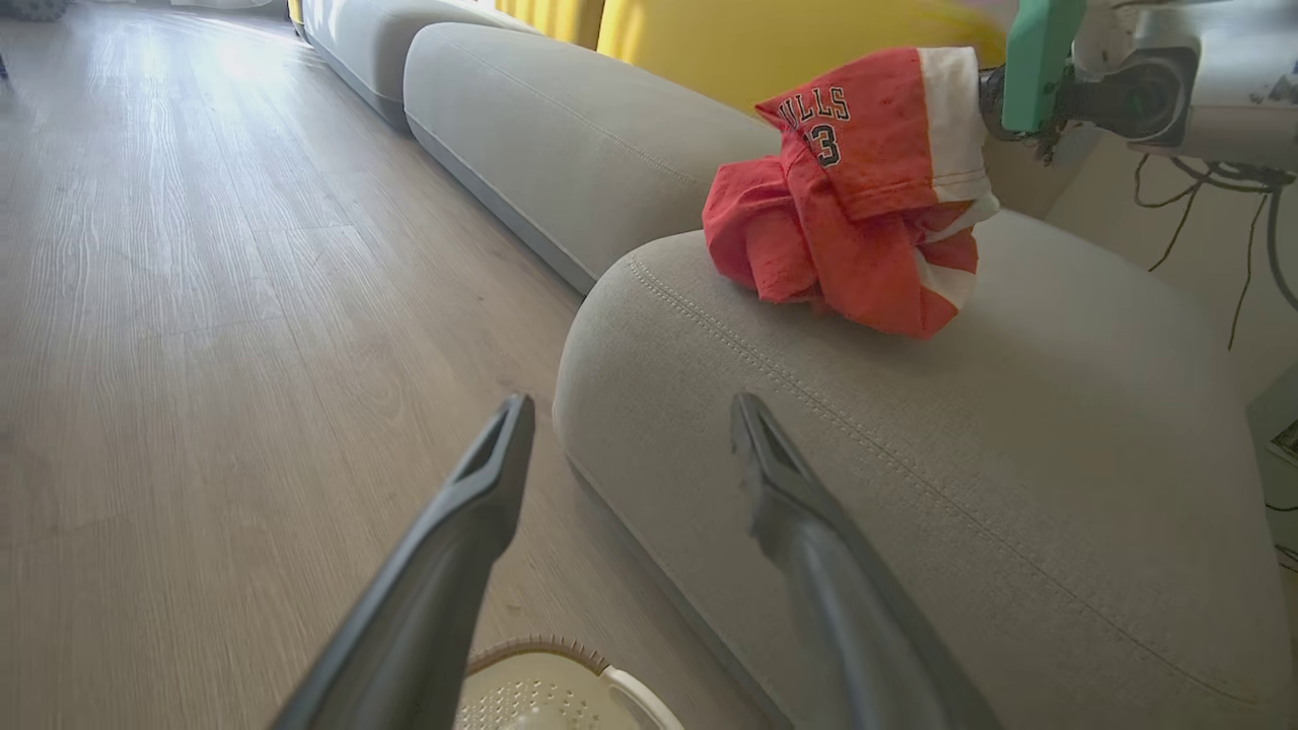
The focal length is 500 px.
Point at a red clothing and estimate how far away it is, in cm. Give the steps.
Location: (861, 204)
Edges: (825, 304), (891, 48)
Size in the image = √((891 − 825)² + (304 − 48)²) = 264 px
Physical size ≈ 17.7 cm
Depth = focal length × physical size ÷ size in the image = 500 × 17.7 ÷ 264 = 33.5 cm
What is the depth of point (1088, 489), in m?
0.295
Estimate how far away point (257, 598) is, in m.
0.461
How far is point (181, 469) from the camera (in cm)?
54.5
